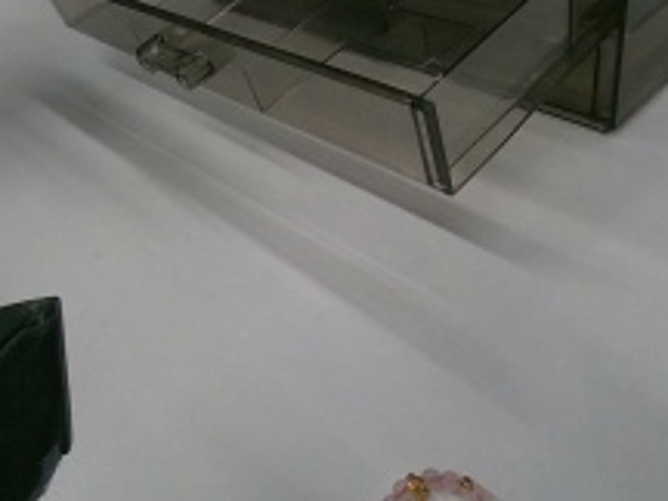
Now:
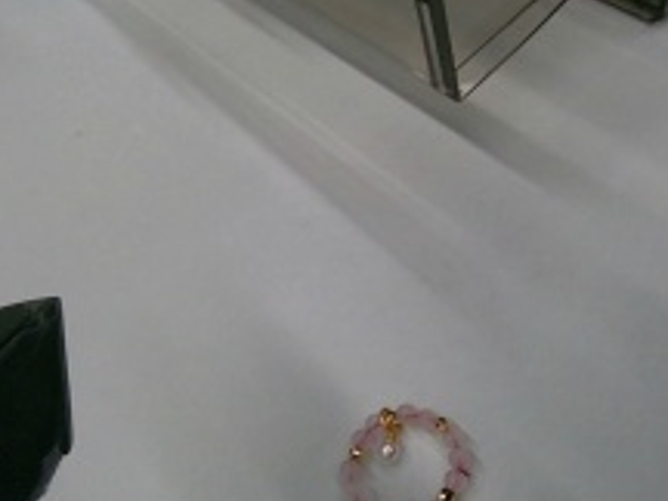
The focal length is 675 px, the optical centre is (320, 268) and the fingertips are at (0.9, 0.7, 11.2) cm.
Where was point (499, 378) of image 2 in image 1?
[515, 438]
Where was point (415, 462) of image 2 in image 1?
out of view
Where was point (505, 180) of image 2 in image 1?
[498, 267]
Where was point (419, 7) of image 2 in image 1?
[414, 115]
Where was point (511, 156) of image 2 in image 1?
[500, 247]
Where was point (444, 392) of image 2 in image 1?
[464, 456]
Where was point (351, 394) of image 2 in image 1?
[375, 464]
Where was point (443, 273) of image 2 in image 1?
[451, 350]
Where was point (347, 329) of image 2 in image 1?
[366, 406]
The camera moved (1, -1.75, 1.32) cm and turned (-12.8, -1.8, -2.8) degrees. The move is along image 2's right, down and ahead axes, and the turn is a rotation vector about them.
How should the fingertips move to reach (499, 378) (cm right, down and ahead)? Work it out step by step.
In image 1: (515, 438)
Lens distortion: small
With the camera's turn undone = (515, 438) rotated by (12.8, 1.8, 2.8) degrees = (527, 294)
Parallax in y = 294 - 378 = -84 px
Pixels from centre = 294 - 268 = 26 px
Depth = (focal length * move down - pixels from centre * move ahead) / parallax = (675 * (-1.75) - 26 * 1.32) / (-84) = (-1181.25 - 34.32) / (-84) = -1215.57 / (-84) = 14.5 cm
Right of the camera = (x - centre x) * depth / focal length = (499 - 320) * 14.5 / 675 = 3.8 cm
Down from the camera = (y - centre y) * depth / focal length = (378 - 268) * 14.5 / 675 = 2.4 cm
From the fingertips = (right, down, depth) - fingertips = (3.8, 2.4, 14.5) - (0.9, 0.7, 11.2) = (2.9, 1.7, 3.3) cm
Would the fingertips close on that exact spot? no
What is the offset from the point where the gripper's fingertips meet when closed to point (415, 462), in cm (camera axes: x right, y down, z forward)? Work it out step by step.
In image 1: out of view, so can't triangulate
Estimated depth: about 14.1 cm
Right of the camera = (x - centre x) * depth / focal length = (415 - 320) * 14.1 / 675 = 2.0 cm
Down from the camera = (y - centre y) * depth / focal length = (462 - 268) * 14.1 / 675 = 4.1 cm
From the fingertips = (right, down, depth) - fingertips = (2.0, 4.1, 14.1) - (0.9, 0.7, 11.2) = (1.1, 3.4, 2.9) cm
Would the fingertips close on that exact spot? no
